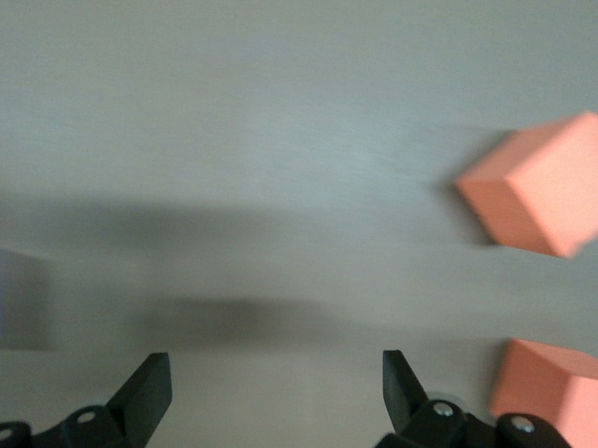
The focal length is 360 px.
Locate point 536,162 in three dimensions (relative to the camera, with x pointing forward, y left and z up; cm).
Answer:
(20.3, -13.4, 3.6)

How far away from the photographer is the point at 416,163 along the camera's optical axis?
25.6cm

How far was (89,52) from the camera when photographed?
232 millimetres

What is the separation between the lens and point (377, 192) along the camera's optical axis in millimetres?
256

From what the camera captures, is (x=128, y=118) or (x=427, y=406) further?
(x=128, y=118)

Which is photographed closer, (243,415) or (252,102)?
(252,102)

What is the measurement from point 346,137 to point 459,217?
0.101 m

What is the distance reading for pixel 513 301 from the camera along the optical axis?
0.272m

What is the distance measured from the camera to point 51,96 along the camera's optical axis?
233 mm

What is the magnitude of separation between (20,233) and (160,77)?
14.1 centimetres

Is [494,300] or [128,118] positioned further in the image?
[494,300]

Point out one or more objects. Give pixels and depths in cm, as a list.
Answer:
- orange cube (542, 182): 20.3 cm

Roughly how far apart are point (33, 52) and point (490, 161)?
0.311 meters

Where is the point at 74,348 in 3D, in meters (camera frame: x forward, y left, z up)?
(0.250, 0.158, -0.086)

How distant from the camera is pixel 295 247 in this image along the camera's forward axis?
0.255 metres

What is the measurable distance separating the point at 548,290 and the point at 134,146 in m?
0.319

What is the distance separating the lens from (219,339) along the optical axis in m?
0.258

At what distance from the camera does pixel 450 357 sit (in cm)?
27.3
